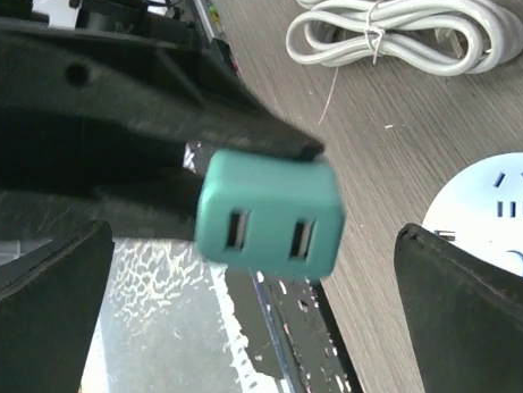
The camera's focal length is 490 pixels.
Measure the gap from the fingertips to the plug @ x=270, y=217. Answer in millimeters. It measures 21 millimeters.
